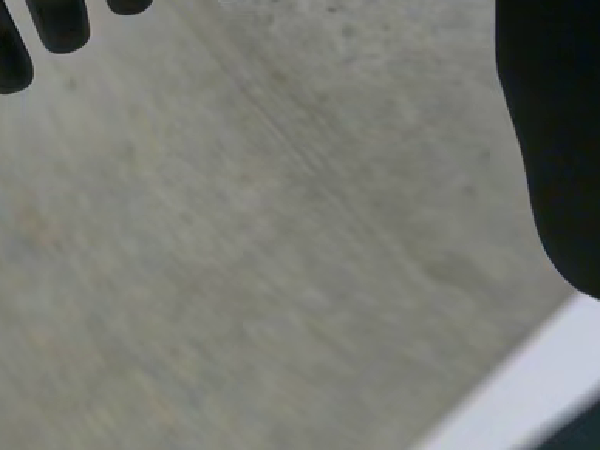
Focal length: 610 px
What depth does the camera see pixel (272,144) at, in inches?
I'd say 23.6 in.
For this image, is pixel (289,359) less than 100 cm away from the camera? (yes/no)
Yes.
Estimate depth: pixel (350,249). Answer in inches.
That's 23.9 in.
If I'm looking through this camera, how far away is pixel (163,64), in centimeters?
Roughly 58.4 cm from the viewpoint.
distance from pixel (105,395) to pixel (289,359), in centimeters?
Just about 17.9 cm.
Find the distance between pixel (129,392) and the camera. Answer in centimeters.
About 56.4 cm.
